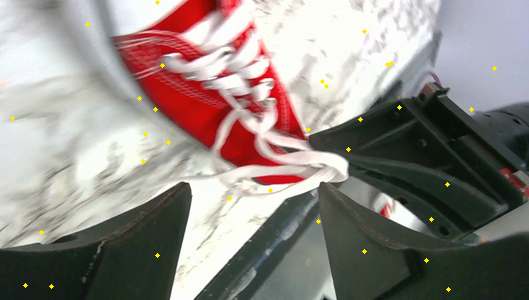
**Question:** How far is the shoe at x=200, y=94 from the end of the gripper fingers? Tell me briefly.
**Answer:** The gap from the gripper tips to the shoe at x=200, y=94 is around 6.9 centimetres.

